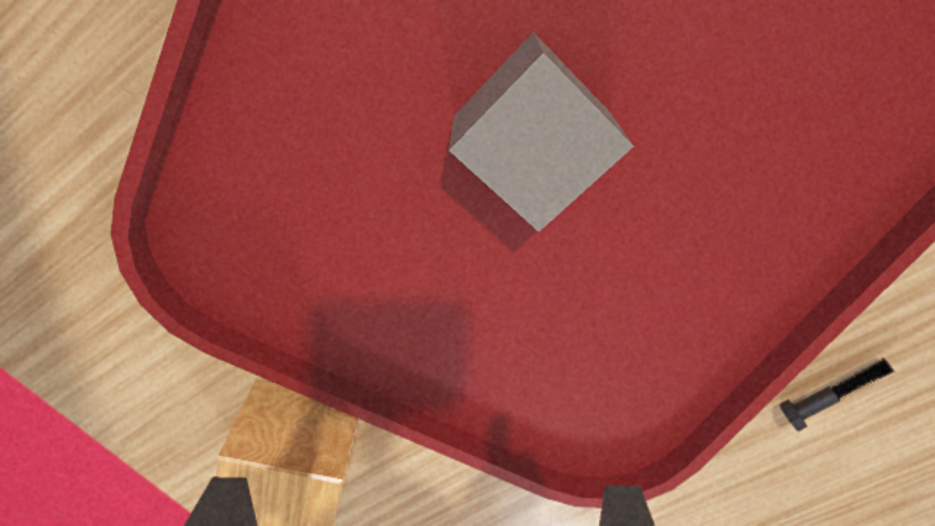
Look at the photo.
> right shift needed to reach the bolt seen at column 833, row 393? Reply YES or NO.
YES
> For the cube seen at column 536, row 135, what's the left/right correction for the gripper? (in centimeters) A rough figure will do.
It comes to 3 centimeters to the right.
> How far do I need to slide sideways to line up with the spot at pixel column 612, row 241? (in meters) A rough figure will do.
I'd say 0.06 meters to the right.
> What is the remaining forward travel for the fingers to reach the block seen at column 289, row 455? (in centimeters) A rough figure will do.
Around 9 centimeters to go.
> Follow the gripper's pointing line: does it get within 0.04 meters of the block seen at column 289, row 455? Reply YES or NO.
NO
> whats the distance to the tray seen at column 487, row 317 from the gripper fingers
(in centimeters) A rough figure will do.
Roughly 14 centimeters.
